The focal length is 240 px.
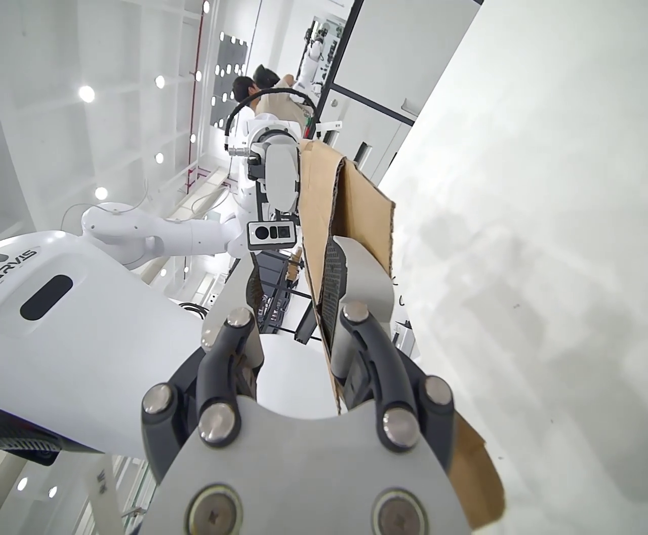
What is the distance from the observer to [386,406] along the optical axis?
6.0cm

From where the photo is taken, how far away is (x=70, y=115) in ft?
11.271

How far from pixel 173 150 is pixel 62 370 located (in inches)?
278.01

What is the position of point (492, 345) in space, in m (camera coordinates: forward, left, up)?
(0.225, -0.174, -0.081)

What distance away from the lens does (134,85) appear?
4.277 meters

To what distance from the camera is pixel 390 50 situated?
69.5cm

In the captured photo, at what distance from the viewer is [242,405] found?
0.211ft

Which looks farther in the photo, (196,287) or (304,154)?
(196,287)

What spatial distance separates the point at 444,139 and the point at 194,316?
530mm

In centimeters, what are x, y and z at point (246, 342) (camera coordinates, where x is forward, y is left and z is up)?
(8.3, 2.2, -2.8)

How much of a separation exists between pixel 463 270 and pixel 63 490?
5.772m

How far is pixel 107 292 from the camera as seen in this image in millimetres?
335

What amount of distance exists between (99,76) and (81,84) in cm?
37.3

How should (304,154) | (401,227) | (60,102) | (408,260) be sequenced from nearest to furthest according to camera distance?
(304,154)
(408,260)
(401,227)
(60,102)

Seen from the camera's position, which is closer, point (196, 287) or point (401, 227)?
point (401, 227)

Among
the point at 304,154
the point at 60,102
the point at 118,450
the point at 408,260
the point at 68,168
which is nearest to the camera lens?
the point at 304,154

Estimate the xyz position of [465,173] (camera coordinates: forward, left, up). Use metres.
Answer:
(0.339, -0.222, 0.127)

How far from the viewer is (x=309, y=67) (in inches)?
65.28

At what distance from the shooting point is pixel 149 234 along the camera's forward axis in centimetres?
52.8

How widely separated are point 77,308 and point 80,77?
5185 mm

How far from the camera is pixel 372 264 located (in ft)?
0.342

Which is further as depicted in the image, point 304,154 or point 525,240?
point 525,240

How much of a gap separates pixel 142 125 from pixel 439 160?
6.231 m
